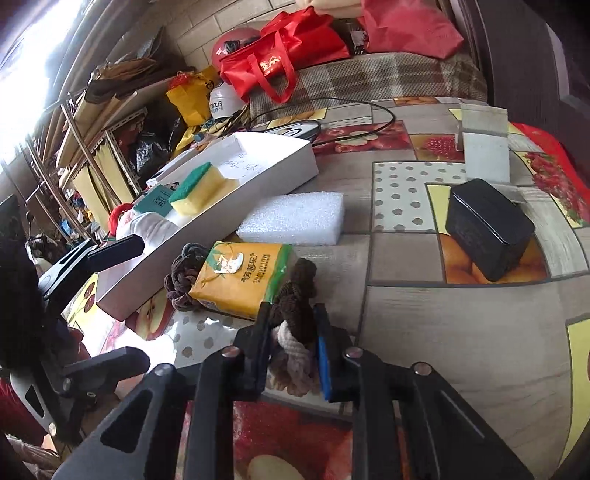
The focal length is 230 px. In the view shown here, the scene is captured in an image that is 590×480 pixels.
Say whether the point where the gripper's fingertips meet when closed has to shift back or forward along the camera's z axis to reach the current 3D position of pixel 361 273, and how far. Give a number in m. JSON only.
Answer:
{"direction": "forward", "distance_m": 0.021}

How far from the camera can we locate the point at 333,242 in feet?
0.56

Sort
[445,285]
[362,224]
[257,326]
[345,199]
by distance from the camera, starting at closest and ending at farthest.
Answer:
[257,326] < [445,285] < [362,224] < [345,199]

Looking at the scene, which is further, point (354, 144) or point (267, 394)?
point (354, 144)

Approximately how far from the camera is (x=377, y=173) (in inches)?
8.94

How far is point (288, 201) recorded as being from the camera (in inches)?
7.91

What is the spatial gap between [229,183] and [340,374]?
0.23 m

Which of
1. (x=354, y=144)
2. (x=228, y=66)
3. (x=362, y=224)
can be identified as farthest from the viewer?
(x=228, y=66)

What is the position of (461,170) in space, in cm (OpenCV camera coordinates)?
(18.6, -8.8, 18.8)

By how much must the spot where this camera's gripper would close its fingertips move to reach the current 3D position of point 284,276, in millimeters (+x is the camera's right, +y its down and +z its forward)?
(-6, -20, 11)

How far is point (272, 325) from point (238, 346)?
0.02 meters

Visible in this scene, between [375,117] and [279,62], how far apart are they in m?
0.35

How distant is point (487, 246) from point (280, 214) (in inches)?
6.31

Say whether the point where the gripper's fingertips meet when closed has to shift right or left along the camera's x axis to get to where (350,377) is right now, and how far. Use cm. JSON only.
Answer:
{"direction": "right", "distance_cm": 1.9}

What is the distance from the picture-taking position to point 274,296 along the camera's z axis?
13.2 centimetres

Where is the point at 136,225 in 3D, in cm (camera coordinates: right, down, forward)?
(-16.2, -2.6, 19.5)

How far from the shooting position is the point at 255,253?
15.3 cm

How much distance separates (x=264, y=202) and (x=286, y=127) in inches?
13.57

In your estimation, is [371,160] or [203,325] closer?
[203,325]

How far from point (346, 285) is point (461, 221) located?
94mm

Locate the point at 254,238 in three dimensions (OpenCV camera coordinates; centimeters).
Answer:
(-3.2, -1.0, 19.4)

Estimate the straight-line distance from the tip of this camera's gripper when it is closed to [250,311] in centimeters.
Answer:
2.6

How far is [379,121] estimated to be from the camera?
0.33 metres

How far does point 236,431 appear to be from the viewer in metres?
0.10

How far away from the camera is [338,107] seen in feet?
1.45

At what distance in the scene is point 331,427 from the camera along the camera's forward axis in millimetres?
88

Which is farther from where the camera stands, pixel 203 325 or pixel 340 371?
pixel 203 325
